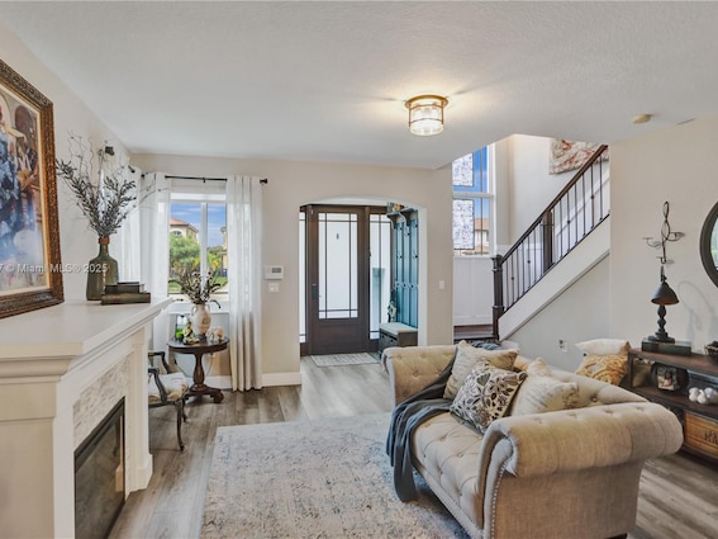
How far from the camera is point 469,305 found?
762 cm

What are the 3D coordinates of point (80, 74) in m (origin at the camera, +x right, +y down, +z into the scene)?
(-1.72, -1.20, 2.59)

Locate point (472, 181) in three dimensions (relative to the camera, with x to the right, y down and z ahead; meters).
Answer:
(2.10, -1.62, 7.94)

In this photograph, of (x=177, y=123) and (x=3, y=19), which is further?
(x=177, y=123)

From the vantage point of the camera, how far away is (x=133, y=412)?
8.78 feet

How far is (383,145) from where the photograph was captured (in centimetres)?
424

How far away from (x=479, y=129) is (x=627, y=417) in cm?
260

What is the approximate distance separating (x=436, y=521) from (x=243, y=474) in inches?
51.3

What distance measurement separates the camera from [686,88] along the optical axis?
9.40 feet

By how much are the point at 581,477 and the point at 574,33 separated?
2.14 m

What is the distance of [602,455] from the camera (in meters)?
1.80

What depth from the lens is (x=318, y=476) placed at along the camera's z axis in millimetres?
2835

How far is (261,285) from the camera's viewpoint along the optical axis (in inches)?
188

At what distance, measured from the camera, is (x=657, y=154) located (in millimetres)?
3760

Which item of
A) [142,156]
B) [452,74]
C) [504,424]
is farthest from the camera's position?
[142,156]

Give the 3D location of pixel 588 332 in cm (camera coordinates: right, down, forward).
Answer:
(263, 73, 495)

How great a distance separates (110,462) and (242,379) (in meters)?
2.37

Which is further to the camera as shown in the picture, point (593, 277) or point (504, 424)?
point (593, 277)

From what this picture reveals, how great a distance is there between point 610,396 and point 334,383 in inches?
132

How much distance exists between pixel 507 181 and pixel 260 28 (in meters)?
6.71

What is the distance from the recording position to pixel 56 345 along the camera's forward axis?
1260 mm

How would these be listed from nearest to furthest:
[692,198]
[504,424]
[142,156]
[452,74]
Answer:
1. [504,424]
2. [452,74]
3. [692,198]
4. [142,156]
